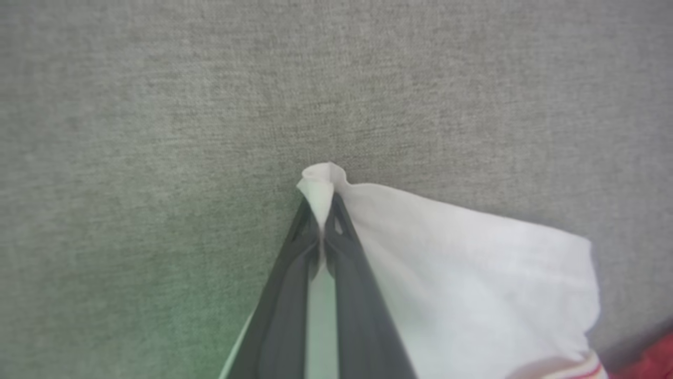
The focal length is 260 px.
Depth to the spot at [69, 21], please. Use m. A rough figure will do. Roughly 0.07 meters from the viewpoint.
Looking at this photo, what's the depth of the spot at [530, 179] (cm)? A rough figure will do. 9 centimeters from the camera.
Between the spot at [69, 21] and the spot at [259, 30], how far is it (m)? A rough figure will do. Approximately 0.06 meters.
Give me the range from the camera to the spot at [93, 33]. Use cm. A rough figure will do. I'd say 7 centimeters.
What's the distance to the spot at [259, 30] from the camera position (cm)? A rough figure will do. That's 8 centimeters.
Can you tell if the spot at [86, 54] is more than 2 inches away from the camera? yes
